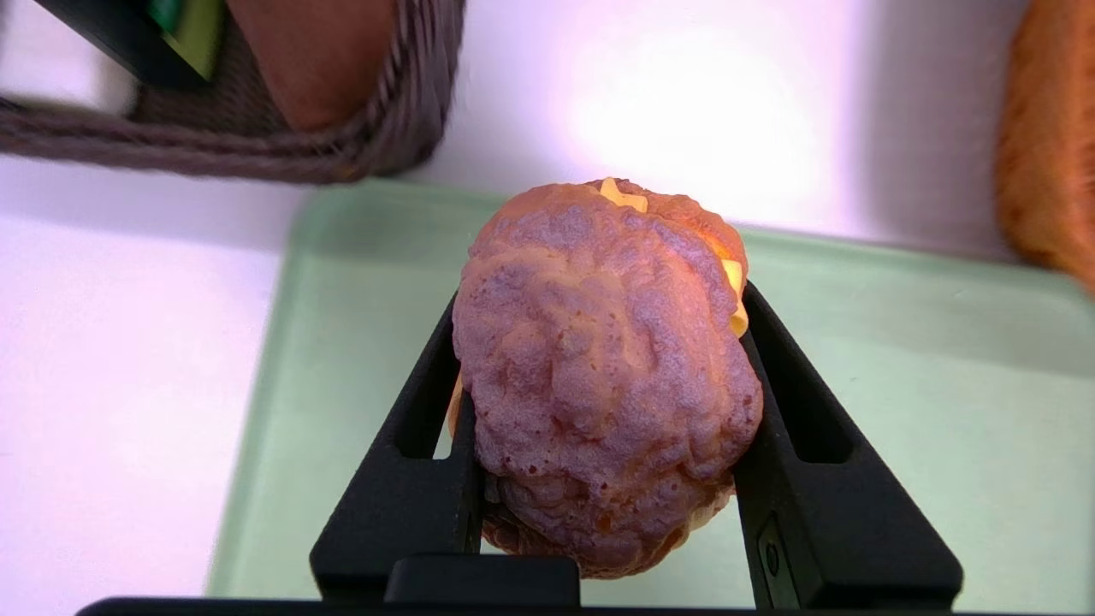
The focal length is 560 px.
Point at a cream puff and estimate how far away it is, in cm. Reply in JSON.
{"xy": [599, 376], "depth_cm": 8.3}
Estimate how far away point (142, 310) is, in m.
0.299
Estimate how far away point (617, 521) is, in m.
0.093
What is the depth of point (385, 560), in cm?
7.2
